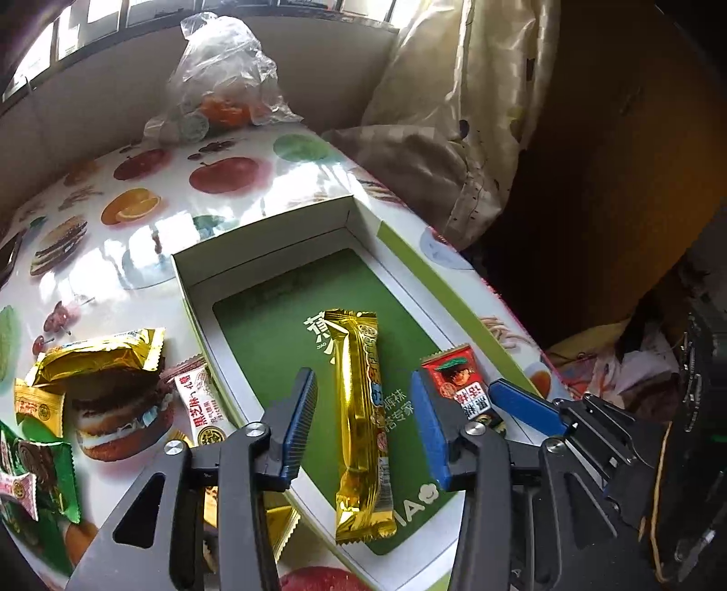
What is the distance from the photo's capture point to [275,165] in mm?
284

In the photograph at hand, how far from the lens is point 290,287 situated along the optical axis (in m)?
0.192

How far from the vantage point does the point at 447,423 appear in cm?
8.1

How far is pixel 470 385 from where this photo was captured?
161mm

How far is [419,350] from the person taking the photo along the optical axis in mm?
186

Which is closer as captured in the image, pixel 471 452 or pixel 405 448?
pixel 471 452

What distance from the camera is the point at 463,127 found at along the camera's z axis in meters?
0.425

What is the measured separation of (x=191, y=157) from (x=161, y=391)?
0.295m

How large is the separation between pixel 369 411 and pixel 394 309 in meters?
0.086

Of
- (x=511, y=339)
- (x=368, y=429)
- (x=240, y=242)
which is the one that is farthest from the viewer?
(x=511, y=339)

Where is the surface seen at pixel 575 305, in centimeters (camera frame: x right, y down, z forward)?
(66.9, -0.1, 68.9)

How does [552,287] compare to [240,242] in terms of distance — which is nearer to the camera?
[240,242]

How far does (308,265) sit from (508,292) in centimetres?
79.7

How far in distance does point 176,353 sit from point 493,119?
0.615m

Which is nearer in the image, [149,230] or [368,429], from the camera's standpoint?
[368,429]

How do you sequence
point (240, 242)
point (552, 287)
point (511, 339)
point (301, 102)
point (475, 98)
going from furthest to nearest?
point (552, 287)
point (301, 102)
point (475, 98)
point (511, 339)
point (240, 242)

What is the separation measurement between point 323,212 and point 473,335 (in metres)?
0.143

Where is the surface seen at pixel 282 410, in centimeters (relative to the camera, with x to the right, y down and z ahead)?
(-2.7, 3.6, 8.7)

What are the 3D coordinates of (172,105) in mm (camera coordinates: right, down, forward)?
(-264, -279, 245)

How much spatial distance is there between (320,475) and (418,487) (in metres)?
0.057

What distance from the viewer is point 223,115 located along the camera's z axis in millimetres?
297

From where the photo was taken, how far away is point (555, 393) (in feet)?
0.623

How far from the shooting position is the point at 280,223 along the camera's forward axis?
0.616 feet
